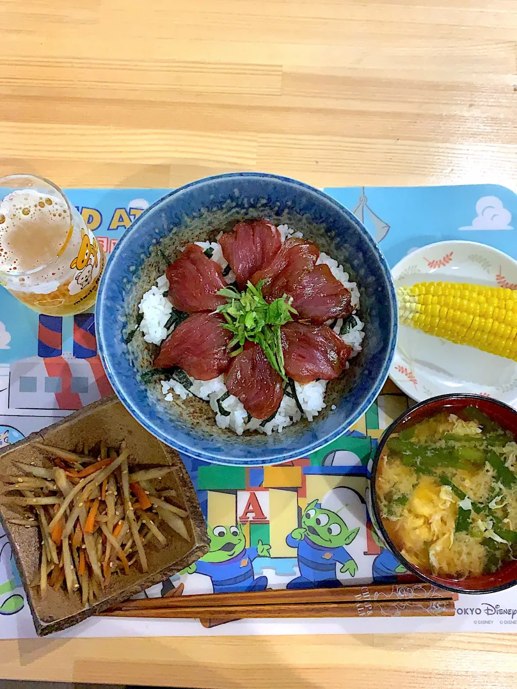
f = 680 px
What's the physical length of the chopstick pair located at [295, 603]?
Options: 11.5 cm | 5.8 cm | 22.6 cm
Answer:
22.6 cm
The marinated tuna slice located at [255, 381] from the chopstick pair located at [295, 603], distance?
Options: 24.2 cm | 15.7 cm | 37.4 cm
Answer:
15.7 cm
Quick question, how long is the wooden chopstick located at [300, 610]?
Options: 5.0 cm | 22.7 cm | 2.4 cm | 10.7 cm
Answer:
22.7 cm
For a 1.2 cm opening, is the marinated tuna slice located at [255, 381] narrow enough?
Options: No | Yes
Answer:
No
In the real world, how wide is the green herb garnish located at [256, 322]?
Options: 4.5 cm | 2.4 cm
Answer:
4.5 cm
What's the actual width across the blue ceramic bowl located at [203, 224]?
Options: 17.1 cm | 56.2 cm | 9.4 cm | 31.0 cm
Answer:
17.1 cm
